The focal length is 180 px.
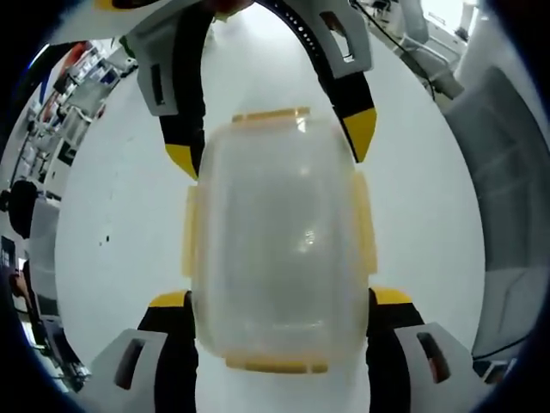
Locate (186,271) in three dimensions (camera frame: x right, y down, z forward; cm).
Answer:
(-10.0, 6.9, 17.1)

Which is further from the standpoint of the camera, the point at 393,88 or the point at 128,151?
the point at 128,151

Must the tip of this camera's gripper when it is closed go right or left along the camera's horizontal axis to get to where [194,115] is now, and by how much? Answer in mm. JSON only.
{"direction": "left", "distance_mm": 50}

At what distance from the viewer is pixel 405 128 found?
0.620 ft

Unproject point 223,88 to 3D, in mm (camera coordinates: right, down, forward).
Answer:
(-97, -204, 255)

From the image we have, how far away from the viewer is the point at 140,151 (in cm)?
24.3

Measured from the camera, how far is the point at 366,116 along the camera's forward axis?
83mm

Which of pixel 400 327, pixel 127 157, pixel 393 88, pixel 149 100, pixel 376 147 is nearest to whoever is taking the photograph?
pixel 400 327

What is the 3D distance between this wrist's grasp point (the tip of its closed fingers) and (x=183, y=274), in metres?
0.115

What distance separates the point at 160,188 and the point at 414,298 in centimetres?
33.3

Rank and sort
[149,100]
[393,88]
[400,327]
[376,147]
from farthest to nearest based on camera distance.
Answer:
[393,88]
[376,147]
[149,100]
[400,327]

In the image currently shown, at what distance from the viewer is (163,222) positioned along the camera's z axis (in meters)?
0.192

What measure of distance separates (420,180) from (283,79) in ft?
0.810

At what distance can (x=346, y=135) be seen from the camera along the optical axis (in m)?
0.099

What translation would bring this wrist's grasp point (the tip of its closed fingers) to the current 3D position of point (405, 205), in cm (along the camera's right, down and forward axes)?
(13.7, -5.2, 3.8)

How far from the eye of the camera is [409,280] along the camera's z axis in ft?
0.457

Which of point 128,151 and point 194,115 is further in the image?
point 128,151

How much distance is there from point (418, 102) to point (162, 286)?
46.1cm

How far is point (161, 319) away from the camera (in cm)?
6.0

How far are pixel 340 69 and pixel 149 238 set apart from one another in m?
0.256

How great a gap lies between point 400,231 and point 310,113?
0.176m

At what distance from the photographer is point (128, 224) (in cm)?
20.2

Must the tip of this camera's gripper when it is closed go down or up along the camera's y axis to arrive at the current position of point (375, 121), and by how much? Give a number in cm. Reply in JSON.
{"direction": "up", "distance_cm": 9.9}

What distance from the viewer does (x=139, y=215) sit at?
0.202 m

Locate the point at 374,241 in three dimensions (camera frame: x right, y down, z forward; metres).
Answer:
(0.091, 0.033, 0.157)

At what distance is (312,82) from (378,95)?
0.345 feet

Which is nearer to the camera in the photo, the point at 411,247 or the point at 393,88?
the point at 411,247
